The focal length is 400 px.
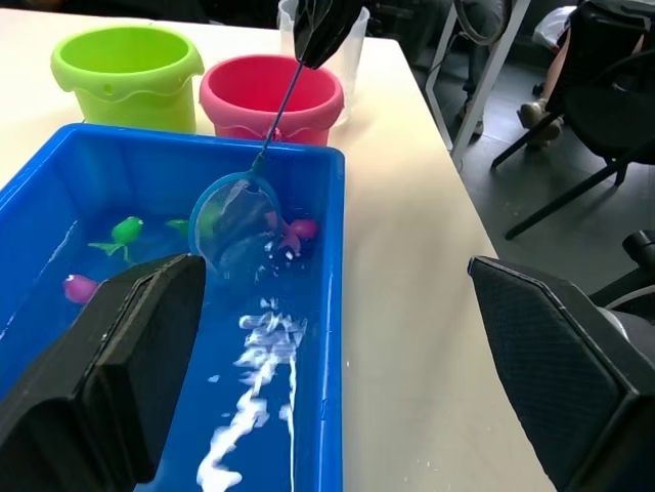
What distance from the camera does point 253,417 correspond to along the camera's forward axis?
0.192m

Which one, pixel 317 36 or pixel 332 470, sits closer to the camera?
pixel 332 470

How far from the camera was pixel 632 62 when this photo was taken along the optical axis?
1.217 meters

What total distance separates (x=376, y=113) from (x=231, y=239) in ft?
1.009

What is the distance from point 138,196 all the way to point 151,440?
248mm

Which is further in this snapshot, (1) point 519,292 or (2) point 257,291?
(2) point 257,291

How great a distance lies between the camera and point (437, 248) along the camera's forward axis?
1.044 ft

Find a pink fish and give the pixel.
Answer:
(298, 231)

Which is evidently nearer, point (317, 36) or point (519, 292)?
point (519, 292)

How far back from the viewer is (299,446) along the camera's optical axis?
0.187 m

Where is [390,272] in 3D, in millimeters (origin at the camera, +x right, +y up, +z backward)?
(46, -18, -291)

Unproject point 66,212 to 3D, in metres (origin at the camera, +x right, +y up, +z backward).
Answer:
(-0.163, 0.022, -0.248)

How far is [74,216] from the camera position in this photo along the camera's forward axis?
0.257 m

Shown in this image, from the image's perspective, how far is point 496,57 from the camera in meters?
1.149

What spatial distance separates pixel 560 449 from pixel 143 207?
0.936ft

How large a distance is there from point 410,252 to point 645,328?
25.5 cm

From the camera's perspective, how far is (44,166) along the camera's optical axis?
0.227 m

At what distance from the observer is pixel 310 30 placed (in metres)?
0.191
